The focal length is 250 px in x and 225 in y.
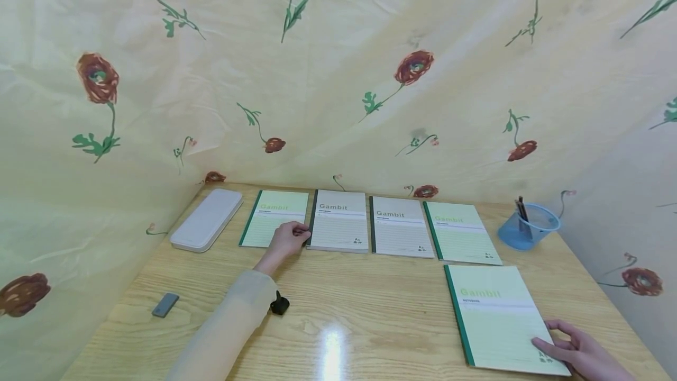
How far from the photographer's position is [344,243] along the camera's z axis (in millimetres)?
595

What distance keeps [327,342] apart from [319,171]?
0.444 metres

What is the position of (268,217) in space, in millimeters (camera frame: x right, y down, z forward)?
(-164, 79, 666)

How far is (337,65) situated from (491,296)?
1.947 ft

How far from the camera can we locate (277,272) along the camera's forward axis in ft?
1.807

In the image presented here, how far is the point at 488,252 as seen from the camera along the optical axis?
0.595 metres

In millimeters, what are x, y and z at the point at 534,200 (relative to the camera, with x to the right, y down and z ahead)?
(579, 31, 710)

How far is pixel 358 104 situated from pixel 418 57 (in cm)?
14.6

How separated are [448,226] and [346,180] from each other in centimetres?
30.5

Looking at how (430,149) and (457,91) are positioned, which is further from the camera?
(430,149)

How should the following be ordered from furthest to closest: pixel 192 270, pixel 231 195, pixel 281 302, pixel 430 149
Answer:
pixel 231 195
pixel 430 149
pixel 192 270
pixel 281 302

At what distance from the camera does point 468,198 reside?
0.737 metres

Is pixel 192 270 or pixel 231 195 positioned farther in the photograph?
pixel 231 195

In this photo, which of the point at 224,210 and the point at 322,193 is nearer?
the point at 224,210

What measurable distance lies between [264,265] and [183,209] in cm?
35.2

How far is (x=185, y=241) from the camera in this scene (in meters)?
0.590

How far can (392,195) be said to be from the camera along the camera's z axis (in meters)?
0.745

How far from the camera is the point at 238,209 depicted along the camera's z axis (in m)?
0.676

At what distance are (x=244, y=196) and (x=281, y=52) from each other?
0.430m

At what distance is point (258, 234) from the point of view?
0.621 m

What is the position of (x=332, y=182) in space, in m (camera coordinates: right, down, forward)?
(0.008, -0.026, 0.740)

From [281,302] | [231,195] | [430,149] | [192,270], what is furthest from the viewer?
[231,195]

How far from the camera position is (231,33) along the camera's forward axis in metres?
0.453
